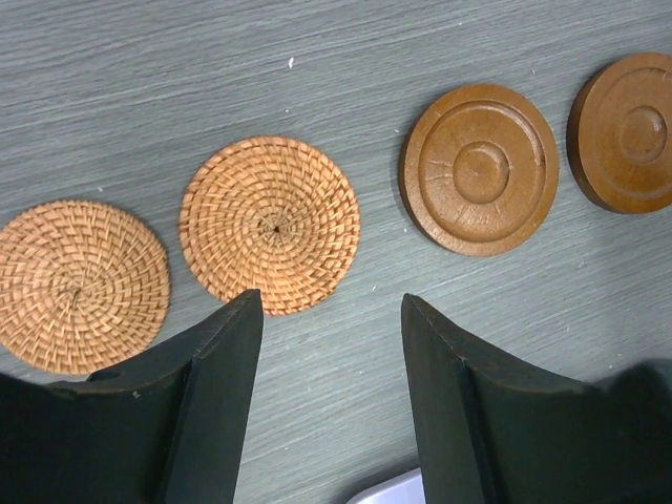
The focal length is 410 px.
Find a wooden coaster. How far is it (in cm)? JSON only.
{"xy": [620, 126], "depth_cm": 28.3}
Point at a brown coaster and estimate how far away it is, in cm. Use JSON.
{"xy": [479, 170], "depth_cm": 26.8}
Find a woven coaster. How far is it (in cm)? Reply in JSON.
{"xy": [85, 280], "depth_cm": 22.8}
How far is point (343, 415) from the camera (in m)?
0.274
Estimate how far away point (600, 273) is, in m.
0.301
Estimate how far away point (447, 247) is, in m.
0.264
